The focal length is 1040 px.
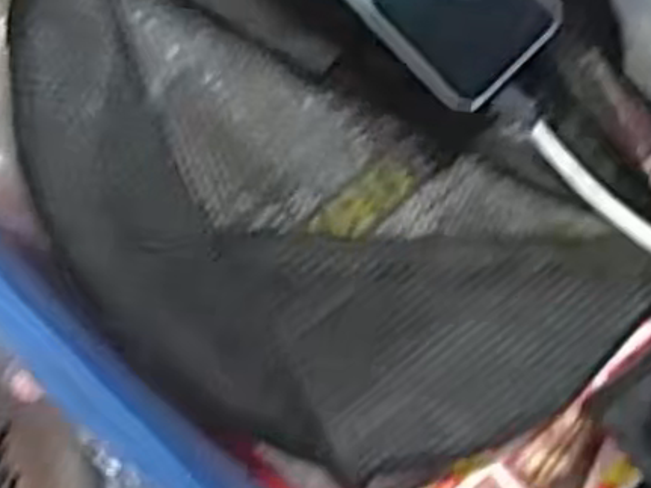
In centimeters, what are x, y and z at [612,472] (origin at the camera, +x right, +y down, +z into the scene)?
(12.5, 9.9, 44.8)

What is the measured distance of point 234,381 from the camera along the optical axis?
16.04 inches

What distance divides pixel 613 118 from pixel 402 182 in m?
0.092

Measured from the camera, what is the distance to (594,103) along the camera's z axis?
432 mm

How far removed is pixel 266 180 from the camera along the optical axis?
0.422 meters

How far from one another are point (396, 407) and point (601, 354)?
0.088 metres

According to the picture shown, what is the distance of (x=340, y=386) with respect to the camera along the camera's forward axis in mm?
418

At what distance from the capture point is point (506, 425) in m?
0.425

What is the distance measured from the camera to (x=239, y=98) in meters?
0.419

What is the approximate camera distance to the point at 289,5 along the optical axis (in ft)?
1.411

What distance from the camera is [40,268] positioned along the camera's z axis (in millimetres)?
394

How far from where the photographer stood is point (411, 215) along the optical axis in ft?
1.426

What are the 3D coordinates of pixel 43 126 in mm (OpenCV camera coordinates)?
(-103, -42, 380)

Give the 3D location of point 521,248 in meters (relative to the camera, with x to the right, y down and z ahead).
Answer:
(0.082, 0.002, 0.436)
